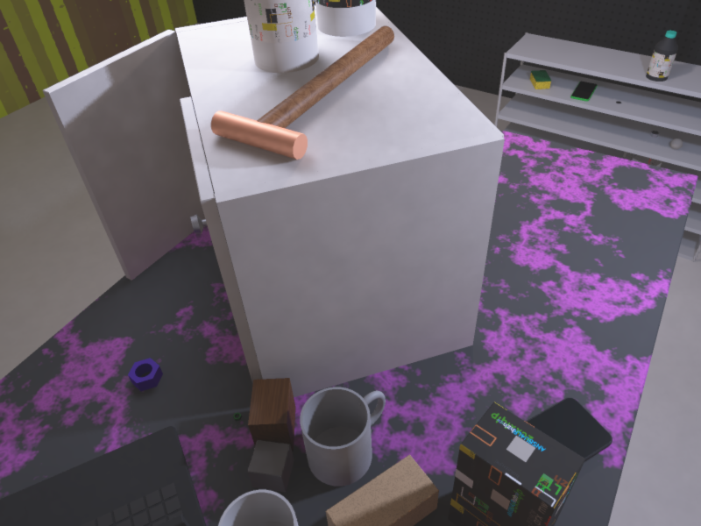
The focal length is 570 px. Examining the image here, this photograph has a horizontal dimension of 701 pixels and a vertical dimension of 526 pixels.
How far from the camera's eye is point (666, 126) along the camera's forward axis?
2.025 meters

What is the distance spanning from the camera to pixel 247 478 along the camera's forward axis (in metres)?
0.715

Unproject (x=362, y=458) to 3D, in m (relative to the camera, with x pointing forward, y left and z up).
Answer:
(0.682, -0.014, -0.233)

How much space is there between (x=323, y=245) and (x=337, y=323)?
133mm

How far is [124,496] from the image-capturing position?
0.693 metres

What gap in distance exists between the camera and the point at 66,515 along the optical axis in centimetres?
68.1

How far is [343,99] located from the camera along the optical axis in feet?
2.266

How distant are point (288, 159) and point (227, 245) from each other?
113 mm

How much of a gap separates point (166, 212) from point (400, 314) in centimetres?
48.0

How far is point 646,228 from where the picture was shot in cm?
101.7

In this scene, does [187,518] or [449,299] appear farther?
[449,299]

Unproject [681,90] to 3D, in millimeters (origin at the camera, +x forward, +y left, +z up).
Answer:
(1928, -1112, 579)

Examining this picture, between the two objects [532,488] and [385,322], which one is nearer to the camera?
[532,488]

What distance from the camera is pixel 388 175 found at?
59.4cm

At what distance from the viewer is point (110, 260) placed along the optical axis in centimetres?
244.6

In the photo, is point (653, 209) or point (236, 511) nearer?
point (236, 511)

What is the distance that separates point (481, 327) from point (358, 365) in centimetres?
20.8
